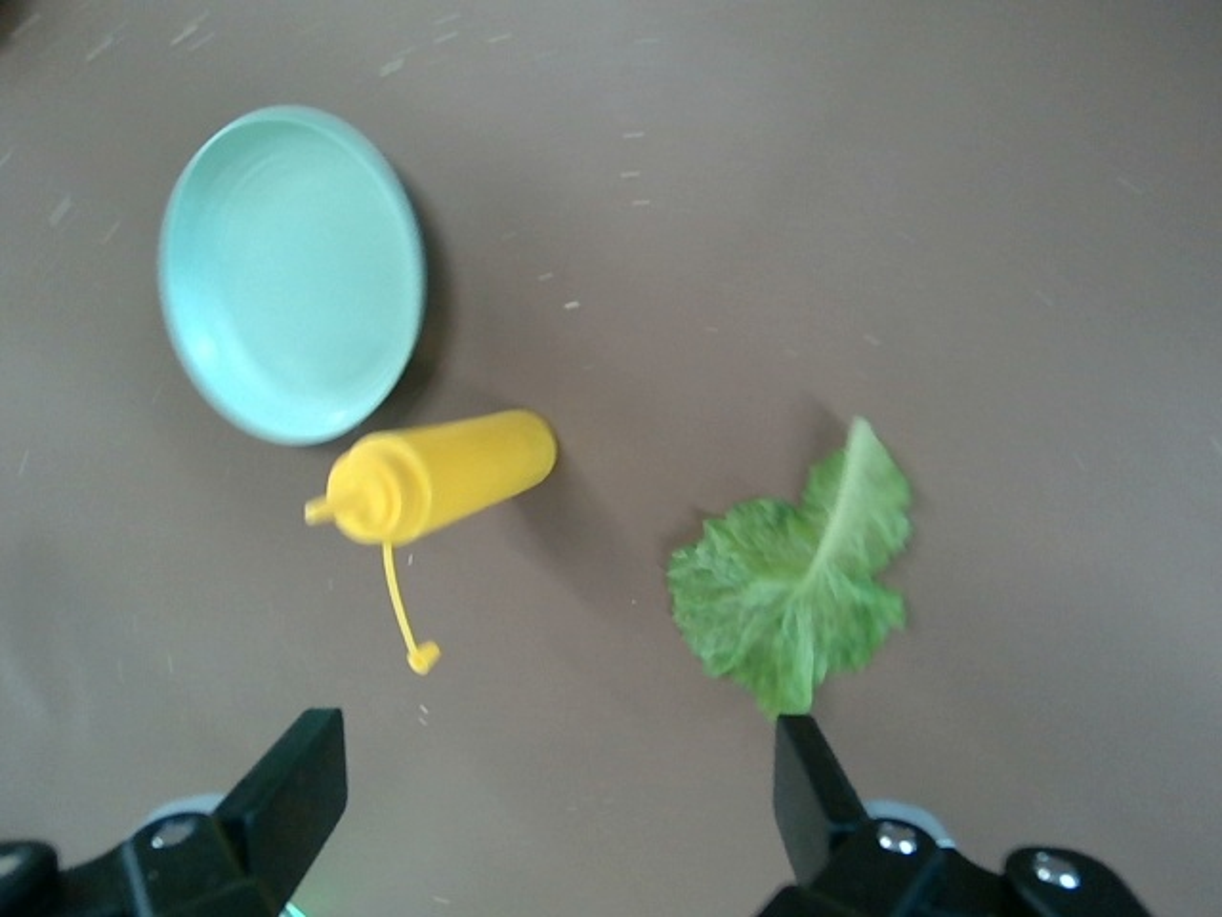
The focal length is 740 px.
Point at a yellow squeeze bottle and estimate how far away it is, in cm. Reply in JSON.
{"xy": [401, 486], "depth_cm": 30.6}
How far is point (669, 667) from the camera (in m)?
0.440
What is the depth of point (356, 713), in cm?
53.2
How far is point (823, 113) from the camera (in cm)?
36.0
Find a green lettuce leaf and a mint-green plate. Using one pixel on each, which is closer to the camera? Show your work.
Green lettuce leaf: pixel (783, 606), depth ≈ 38.9 cm
Mint-green plate: pixel (291, 234), depth ≈ 47.0 cm
Depths: 38.9 < 47.0
Closer to the camera: green lettuce leaf
